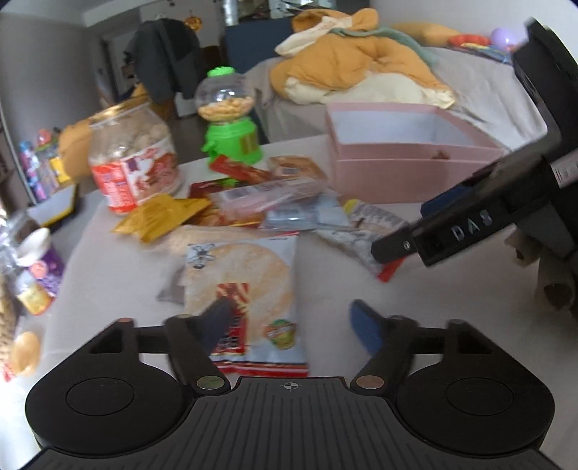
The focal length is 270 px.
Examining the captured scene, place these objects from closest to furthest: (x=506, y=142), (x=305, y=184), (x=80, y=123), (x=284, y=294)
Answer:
(x=284, y=294)
(x=305, y=184)
(x=506, y=142)
(x=80, y=123)

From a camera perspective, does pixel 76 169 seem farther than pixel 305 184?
Yes

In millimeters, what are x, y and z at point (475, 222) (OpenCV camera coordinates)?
(83, -7, 99)

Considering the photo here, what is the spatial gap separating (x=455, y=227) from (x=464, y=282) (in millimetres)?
102

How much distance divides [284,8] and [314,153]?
1.52m

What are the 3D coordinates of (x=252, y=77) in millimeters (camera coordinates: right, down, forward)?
(-200, -874, 1272)

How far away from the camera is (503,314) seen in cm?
14.8

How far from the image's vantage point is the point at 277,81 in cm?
106.8

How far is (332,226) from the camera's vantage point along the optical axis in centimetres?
22.3

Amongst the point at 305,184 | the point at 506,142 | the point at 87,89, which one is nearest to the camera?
the point at 305,184

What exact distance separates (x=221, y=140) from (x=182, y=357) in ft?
1.10

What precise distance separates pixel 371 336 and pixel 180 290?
0.481 ft

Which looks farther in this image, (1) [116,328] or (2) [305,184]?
(2) [305,184]

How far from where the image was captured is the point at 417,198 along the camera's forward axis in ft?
0.87

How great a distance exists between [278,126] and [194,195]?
3.382 feet

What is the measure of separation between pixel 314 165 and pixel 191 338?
267mm

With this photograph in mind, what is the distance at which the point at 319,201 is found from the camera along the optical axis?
245 mm

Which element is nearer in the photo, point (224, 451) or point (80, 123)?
point (224, 451)

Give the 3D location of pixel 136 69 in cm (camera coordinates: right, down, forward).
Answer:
(-73.6, -81.1, 95.1)

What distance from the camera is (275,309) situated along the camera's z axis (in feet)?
0.52

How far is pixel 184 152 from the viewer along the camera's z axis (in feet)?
6.63

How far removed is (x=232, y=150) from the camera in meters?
0.36

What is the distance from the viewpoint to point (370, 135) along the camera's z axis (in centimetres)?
40.6
